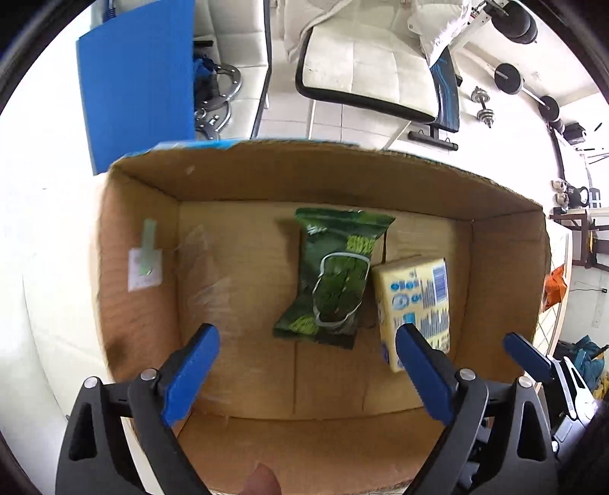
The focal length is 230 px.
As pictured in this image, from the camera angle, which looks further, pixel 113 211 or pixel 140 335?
pixel 140 335

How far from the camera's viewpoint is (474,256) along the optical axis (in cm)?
21.5

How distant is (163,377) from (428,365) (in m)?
0.101

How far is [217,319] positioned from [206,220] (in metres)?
0.092

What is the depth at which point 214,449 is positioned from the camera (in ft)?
0.507

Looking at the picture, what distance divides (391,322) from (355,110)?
105.7cm

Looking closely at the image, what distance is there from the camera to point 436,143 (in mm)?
914

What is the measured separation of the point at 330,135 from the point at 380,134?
237 millimetres

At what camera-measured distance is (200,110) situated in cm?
45.1

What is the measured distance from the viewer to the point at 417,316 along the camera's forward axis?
17.0 cm

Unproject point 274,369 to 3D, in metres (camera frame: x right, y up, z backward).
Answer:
(-0.030, -0.110, -0.212)

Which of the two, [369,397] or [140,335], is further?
[369,397]

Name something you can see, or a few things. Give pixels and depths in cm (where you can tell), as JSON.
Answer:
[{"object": "blue board", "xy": [137, 88]}, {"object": "orange pack", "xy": [554, 286]}, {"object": "open cardboard box", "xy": [137, 244], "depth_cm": 13.5}, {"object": "green soft pack", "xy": [335, 274], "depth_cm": 16.8}, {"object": "white chair", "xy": [365, 65], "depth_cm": 48.1}]

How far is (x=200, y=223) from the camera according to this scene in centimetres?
19.6

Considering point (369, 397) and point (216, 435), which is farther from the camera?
point (369, 397)

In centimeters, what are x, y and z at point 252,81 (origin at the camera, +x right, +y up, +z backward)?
(-13.6, 45.9, -46.8)

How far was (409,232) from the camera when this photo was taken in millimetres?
212

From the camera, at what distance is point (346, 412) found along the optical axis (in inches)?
8.73
